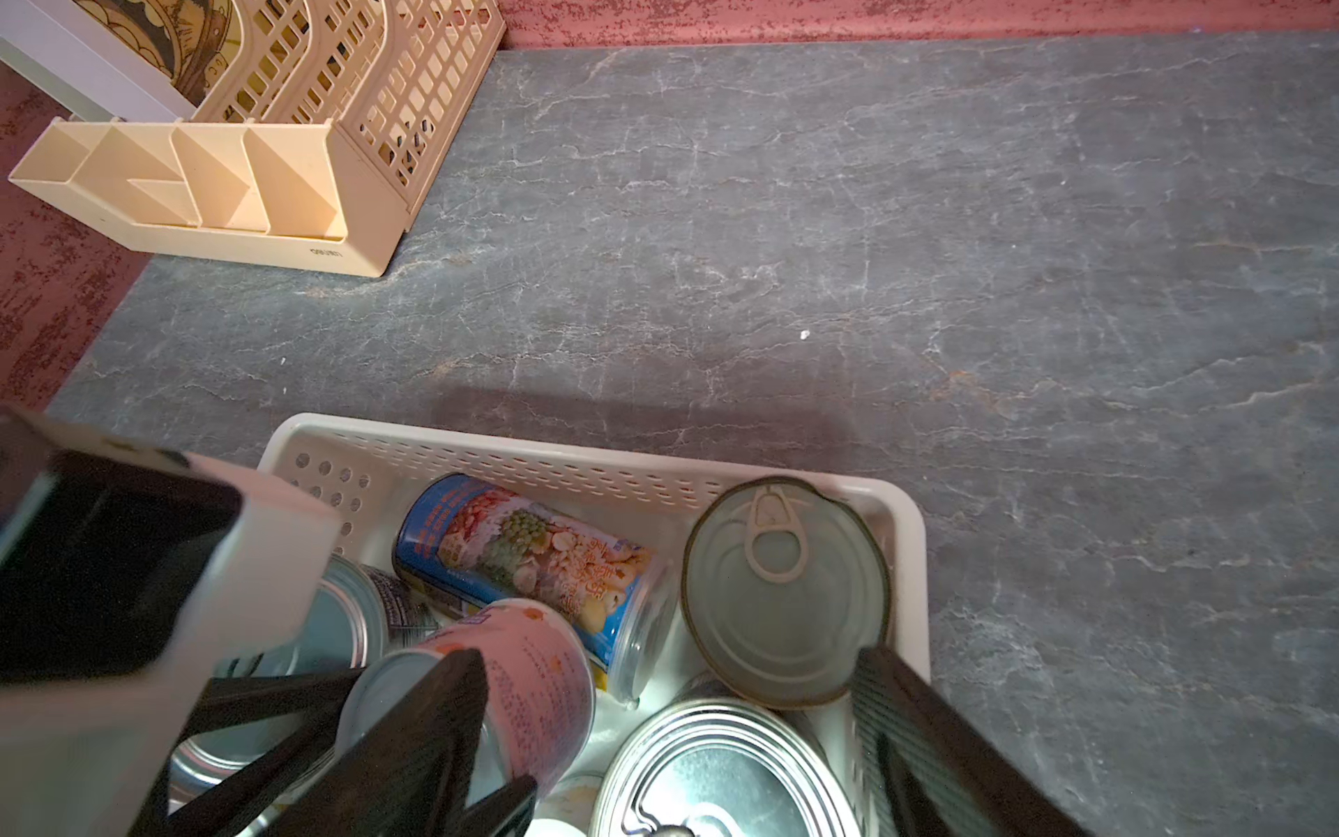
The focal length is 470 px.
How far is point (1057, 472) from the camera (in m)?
0.264
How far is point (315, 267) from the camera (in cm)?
42.1
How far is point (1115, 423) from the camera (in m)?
0.267
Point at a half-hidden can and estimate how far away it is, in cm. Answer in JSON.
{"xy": [485, 547], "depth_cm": 23.8}
